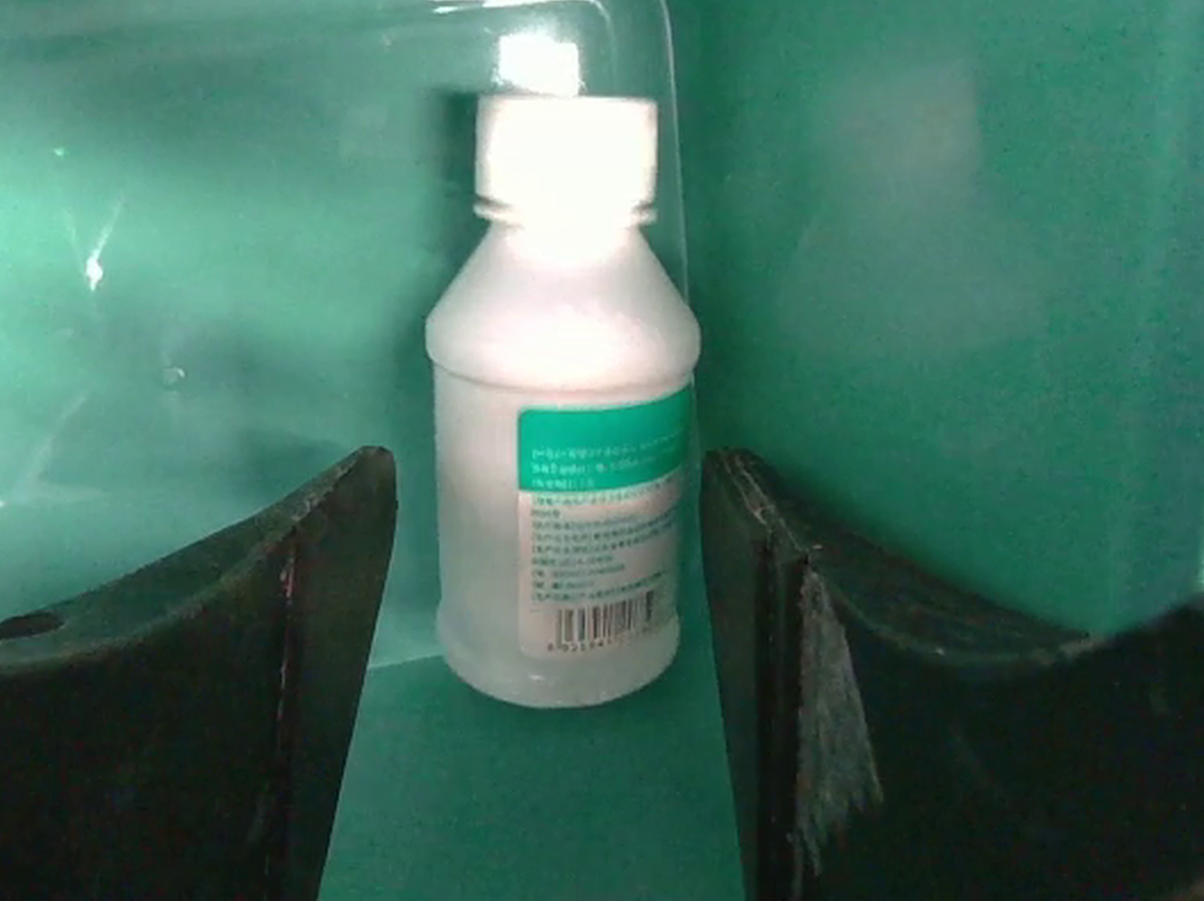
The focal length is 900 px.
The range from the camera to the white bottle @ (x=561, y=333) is 12.9 cm.
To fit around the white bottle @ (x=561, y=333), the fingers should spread 4.0 cm.
